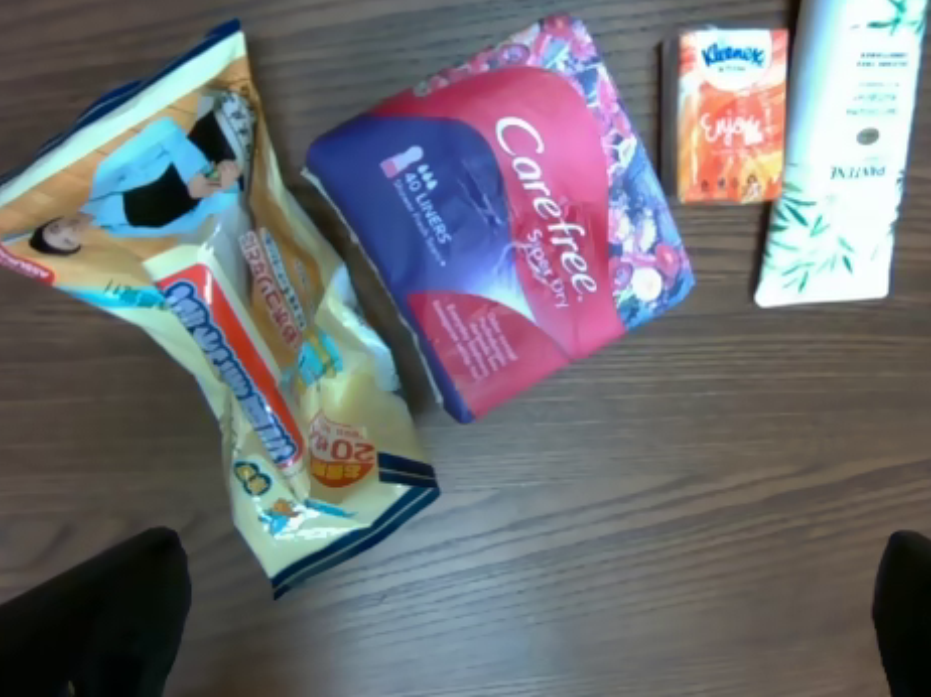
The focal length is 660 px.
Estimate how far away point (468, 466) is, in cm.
34.2
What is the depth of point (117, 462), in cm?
31.4
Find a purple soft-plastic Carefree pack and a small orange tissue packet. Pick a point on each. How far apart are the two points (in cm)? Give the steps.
Purple soft-plastic Carefree pack: pixel (502, 234), depth ≈ 25.7 cm
Small orange tissue packet: pixel (732, 111), depth ≈ 29.4 cm
Difference across the image ≈ 11.9 cm
Depth difference = 29.4 - 25.7 = 3.7 cm
Straight-line distance = √(difference across the image² + depth difference²) = √(11.9² + 3.7²) = 12.5 cm
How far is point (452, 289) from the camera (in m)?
0.260
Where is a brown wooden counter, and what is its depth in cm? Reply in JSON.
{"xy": [684, 498], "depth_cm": 36.6}
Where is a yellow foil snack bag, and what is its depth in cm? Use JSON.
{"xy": [238, 317], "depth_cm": 23.1}
